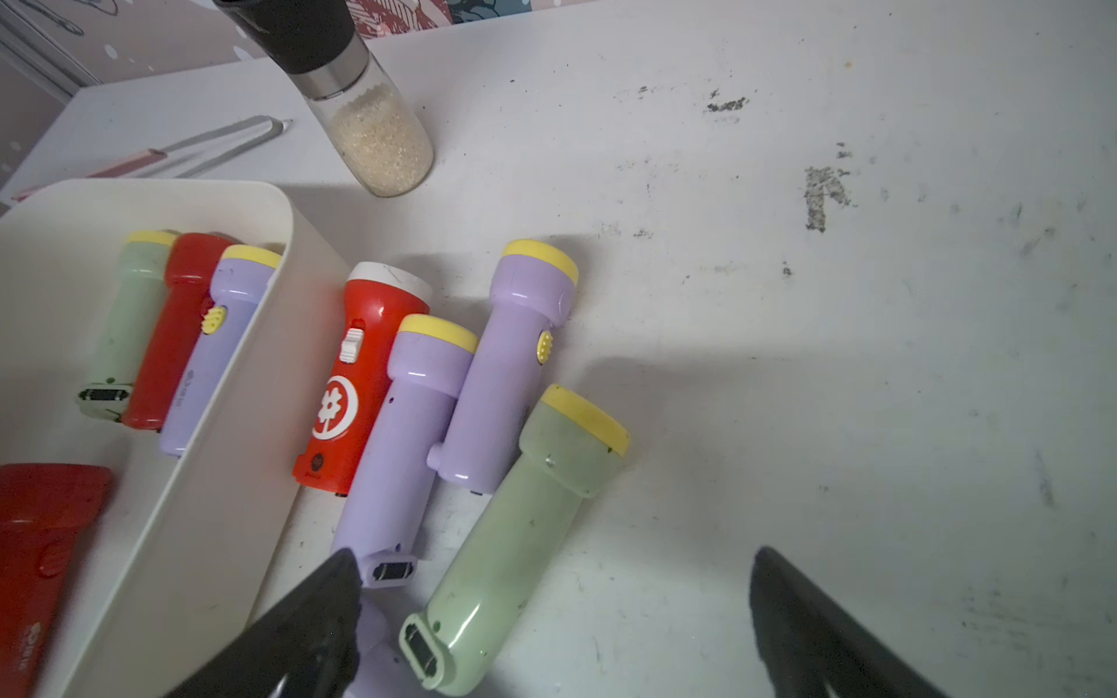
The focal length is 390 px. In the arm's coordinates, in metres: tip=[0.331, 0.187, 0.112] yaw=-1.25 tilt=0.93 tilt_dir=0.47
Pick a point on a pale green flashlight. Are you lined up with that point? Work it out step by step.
Pale green flashlight: pixel (520, 531)
Going straight down, the gripper lands at: (597, 560)
Gap right in the picture: about -0.028 m
Gap up in the picture: about 0.010 m
Picture right, in the arm's axes = (cos(yaw), sin(yaw)) = (cos(-1.25), sin(-1.25)) = (0.315, -0.949)
Picture up, in the arm's axes = (-sin(yaw), cos(yaw)) = (0.949, 0.315)
Move = gap right * picture right + gap up * picture up = -0.028 * (0.315, -0.949) + 0.010 * (0.949, 0.315) = (0.001, 0.030) m
Goal = tip + move = (0.331, 0.187) + (0.001, 0.030) = (0.332, 0.217) m
Distance to move = sqrt(0.001^2 + 0.030^2) = 0.030 m
Lined up (within 0.02 m)? 0.030 >= 0.02, so no
